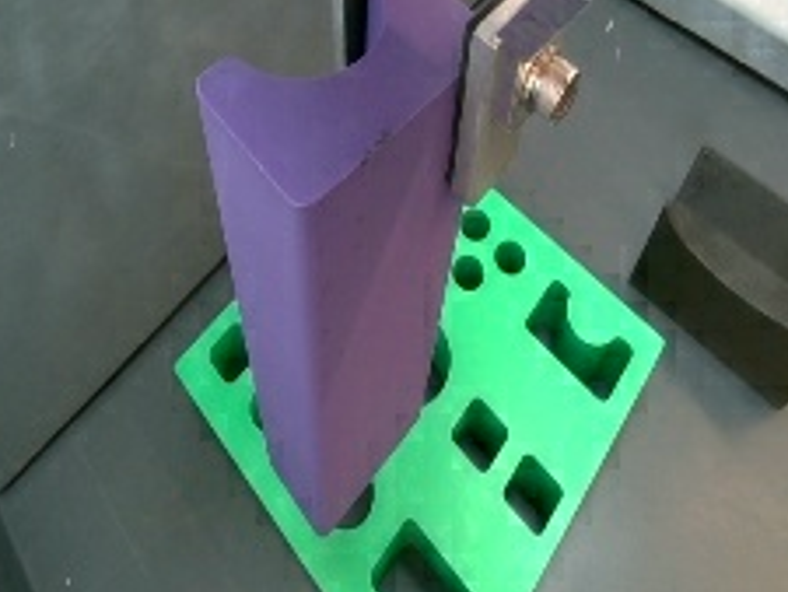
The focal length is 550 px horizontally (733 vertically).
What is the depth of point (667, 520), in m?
0.356
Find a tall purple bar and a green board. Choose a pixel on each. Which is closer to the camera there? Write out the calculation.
Tall purple bar: at (337, 204), depth ≈ 11.6 cm
Green board: at (537, 373), depth ≈ 35.1 cm
Compare the depths: 11.6 < 35.1
Closer: tall purple bar
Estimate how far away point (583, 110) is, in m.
0.515
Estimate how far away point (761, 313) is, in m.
0.357
